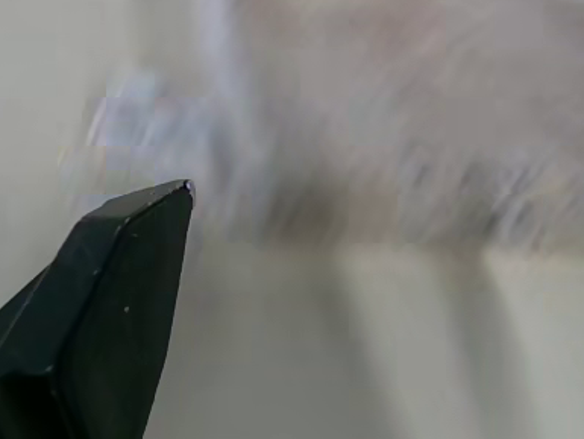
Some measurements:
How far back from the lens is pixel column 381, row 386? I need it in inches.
~5.8 in

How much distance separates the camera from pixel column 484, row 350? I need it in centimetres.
~15.6 cm

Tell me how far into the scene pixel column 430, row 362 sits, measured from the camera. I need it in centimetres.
~15.3 cm

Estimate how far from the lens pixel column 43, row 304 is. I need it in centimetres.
~6.7 cm

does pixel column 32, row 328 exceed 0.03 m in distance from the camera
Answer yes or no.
yes

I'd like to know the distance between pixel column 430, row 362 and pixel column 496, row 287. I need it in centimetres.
~3.0 cm

